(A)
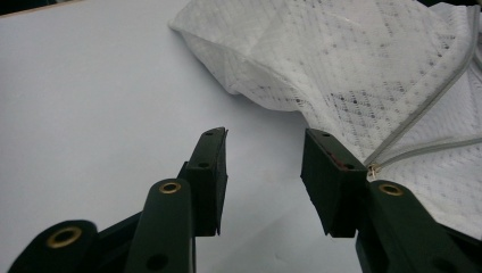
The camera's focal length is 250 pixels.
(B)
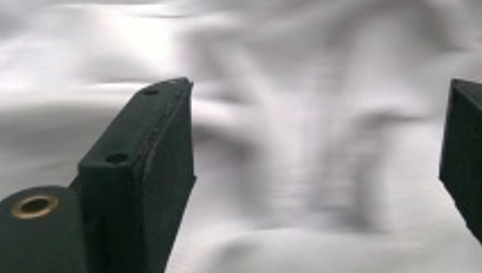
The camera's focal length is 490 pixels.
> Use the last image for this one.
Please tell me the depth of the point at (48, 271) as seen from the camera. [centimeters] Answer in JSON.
{"estimate_cm": 5.4}
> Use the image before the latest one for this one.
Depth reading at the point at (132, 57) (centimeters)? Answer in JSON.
{"estimate_cm": 24.9}
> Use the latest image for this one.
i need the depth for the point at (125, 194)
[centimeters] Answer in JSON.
{"estimate_cm": 6.9}
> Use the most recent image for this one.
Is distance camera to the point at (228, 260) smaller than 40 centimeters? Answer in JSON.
{"estimate": true}
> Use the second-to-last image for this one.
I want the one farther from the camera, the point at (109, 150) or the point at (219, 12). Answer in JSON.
{"estimate": "point at (219, 12)"}
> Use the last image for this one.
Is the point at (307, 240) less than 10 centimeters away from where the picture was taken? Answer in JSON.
{"estimate": false}
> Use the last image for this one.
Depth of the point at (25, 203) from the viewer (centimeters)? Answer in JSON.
{"estimate_cm": 6.7}
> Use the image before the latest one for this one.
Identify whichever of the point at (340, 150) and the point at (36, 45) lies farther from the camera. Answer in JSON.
{"estimate": "point at (36, 45)"}
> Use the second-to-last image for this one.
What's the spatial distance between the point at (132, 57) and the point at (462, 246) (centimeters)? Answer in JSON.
{"estimate_cm": 27.3}
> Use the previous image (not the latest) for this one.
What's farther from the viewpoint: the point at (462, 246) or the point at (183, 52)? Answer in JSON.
{"estimate": "point at (183, 52)"}
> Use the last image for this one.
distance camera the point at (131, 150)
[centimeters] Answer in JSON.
{"estimate_cm": 7.3}
